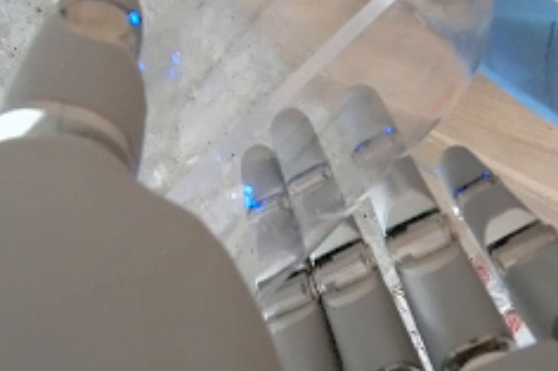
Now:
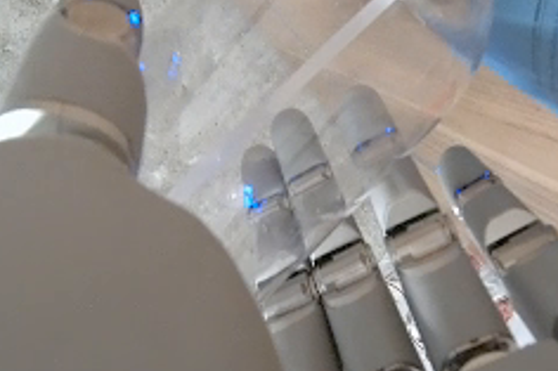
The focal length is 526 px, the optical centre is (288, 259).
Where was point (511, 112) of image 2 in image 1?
[522, 129]
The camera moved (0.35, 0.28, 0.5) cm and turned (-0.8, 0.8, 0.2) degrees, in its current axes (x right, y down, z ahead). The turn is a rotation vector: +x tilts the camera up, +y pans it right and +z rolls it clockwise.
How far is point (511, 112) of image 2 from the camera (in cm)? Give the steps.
Same point in image 1: (522, 129)
Lens distortion: small, but non-square pixels can throw off triangulation
Depth by eye ~ 23.9 cm
